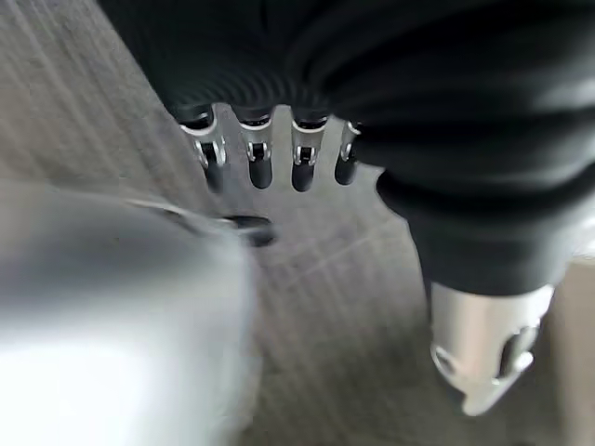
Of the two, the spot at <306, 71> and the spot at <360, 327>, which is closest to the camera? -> the spot at <306, 71>
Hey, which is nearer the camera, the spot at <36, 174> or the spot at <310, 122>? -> the spot at <310, 122>
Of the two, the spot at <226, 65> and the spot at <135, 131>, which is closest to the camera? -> the spot at <226, 65>
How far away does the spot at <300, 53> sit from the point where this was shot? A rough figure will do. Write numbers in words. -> six centimetres
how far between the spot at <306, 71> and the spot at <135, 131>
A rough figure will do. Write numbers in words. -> fifty-six centimetres
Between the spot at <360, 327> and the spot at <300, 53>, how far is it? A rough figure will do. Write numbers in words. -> seventy-eight centimetres
